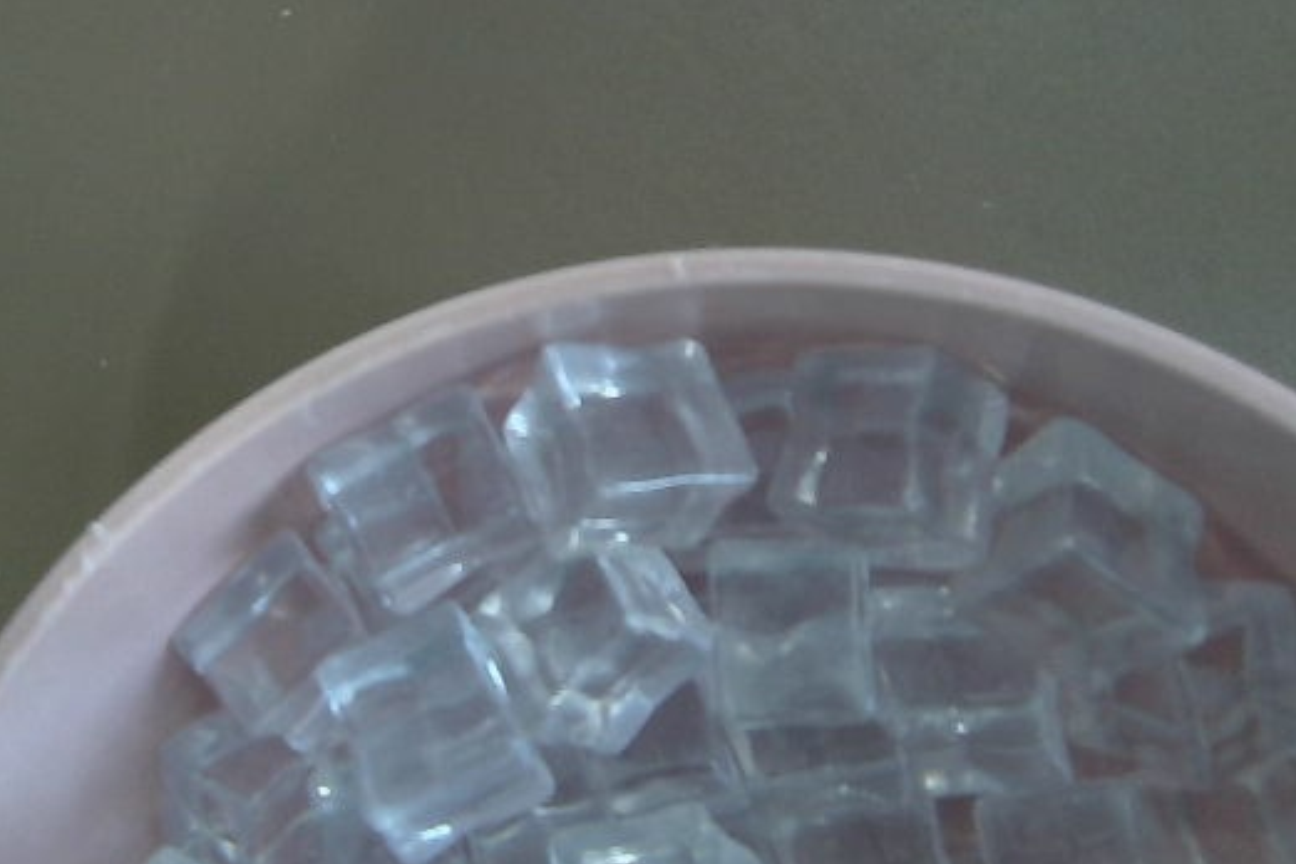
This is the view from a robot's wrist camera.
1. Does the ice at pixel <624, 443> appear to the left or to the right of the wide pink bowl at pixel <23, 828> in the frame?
Right
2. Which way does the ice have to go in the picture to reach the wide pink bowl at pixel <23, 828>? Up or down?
Down
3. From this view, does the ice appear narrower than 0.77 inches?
No
